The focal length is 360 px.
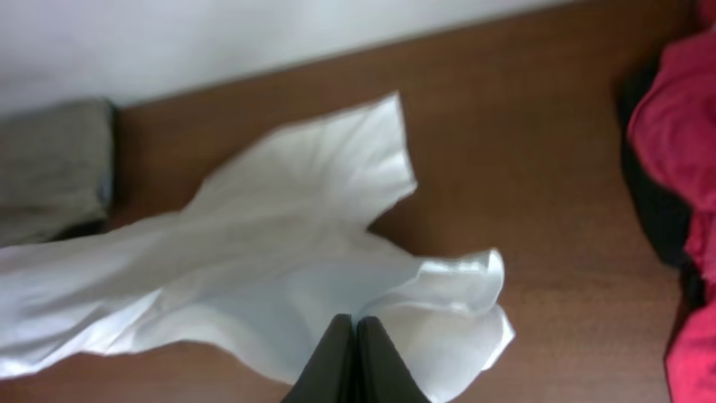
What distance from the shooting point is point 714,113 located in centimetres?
43.0

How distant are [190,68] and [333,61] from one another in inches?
10.20

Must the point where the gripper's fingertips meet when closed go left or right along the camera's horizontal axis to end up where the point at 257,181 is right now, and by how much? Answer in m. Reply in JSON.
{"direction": "left", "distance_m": 0.157}

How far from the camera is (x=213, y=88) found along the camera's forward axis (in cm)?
68.8

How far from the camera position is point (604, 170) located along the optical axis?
1.531 ft

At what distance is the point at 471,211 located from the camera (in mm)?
498

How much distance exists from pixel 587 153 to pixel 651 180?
0.076 m

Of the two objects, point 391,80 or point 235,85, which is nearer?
point 391,80

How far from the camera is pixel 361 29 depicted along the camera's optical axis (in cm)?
58.5

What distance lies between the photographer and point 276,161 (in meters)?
0.597

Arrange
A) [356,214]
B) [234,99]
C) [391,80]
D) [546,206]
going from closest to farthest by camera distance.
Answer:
[546,206], [356,214], [391,80], [234,99]

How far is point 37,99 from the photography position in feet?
2.311

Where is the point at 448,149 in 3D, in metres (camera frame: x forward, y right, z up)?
(0.532, 0.137, 0.074)

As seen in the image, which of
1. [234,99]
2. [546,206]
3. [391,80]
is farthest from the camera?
[234,99]

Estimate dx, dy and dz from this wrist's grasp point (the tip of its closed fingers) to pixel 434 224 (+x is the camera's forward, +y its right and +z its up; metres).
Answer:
(0.411, 0.111, 0.001)

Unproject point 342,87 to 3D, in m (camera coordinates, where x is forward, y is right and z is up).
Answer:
(0.611, -0.020, 0.189)

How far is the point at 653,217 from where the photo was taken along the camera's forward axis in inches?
16.97

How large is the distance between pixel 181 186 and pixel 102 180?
0.440ft

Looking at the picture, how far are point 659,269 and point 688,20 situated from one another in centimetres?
34.7

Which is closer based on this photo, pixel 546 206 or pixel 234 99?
pixel 546 206

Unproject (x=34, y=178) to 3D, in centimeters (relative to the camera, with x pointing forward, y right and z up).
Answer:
(67.0, -59.8, 4.0)

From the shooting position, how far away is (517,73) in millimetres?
536

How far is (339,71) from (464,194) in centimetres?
30.1

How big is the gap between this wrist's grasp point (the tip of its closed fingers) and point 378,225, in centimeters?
43.3

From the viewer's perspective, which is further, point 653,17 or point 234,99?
point 234,99

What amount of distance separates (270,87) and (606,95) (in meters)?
0.526

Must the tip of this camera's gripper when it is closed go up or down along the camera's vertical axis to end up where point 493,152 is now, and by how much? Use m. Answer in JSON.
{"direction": "up", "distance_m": 0.102}
